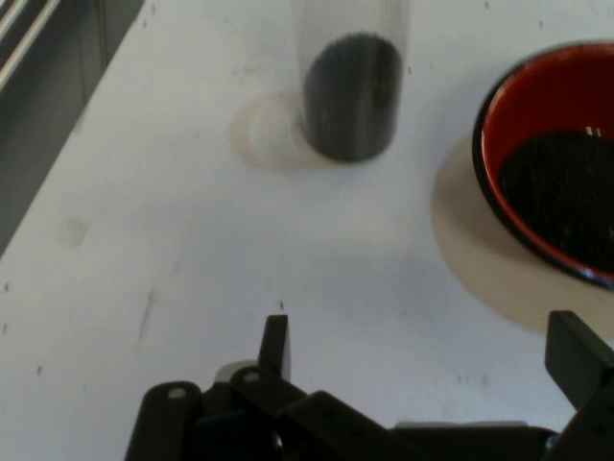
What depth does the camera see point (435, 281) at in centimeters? I'd estimate 34.6 centimetres.
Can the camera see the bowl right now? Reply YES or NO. YES.
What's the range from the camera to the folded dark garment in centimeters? I can't tell, because I don't see any folded dark garment.
